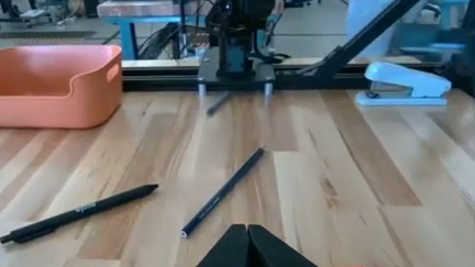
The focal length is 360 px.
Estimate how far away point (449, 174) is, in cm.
37.4
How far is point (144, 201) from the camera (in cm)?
34.9
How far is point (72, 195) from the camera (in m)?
0.36
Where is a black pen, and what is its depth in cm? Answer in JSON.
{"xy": [42, 227], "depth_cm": 31.1}
